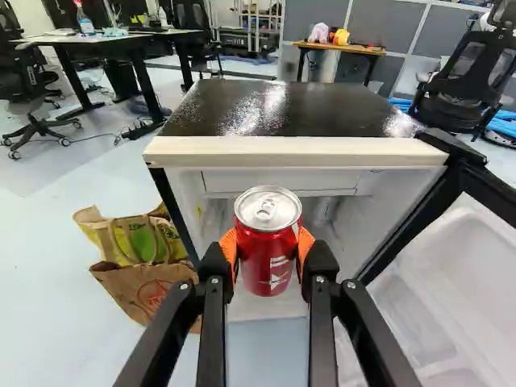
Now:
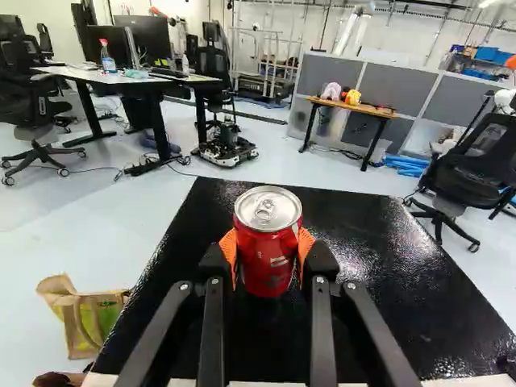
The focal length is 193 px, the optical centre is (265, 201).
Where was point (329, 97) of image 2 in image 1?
[316, 39]
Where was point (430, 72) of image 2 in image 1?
[418, 3]
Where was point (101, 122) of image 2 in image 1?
[88, 94]
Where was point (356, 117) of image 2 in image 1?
[346, 59]
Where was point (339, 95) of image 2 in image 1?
[326, 36]
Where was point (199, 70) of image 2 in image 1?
[178, 25]
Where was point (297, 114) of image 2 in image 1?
[286, 64]
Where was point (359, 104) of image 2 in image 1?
[348, 44]
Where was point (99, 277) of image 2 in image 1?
hidden
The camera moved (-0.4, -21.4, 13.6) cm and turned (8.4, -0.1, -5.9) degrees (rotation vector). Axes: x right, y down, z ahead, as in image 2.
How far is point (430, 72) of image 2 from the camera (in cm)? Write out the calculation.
In image 1: (418, 3)
Lens distortion: too large to triangulate
Depth by eye: about 222.6 cm
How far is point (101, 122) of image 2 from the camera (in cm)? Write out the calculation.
In image 1: (88, 94)
Lens distortion: too large to triangulate
Depth by eye: about 280.2 cm
